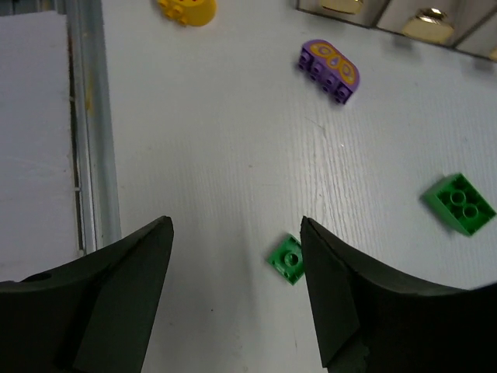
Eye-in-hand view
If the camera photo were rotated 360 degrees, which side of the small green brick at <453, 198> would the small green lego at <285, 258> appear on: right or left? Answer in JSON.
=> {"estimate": "left"}
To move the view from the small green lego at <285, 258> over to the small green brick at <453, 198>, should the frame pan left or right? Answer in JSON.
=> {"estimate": "right"}
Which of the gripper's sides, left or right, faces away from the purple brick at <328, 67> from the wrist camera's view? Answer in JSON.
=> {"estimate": "left"}
